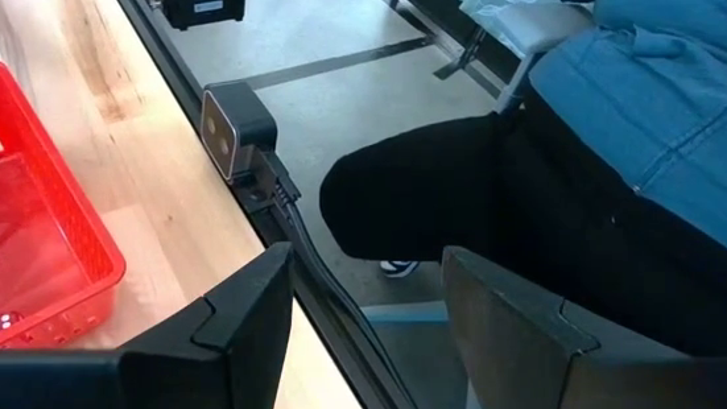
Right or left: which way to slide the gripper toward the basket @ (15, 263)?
The answer is left.

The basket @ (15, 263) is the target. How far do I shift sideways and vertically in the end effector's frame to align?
Move the gripper 17.3 centimeters to the left and 5.2 centimeters down.

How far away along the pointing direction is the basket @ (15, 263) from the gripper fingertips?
Looks like 9.6 centimeters.

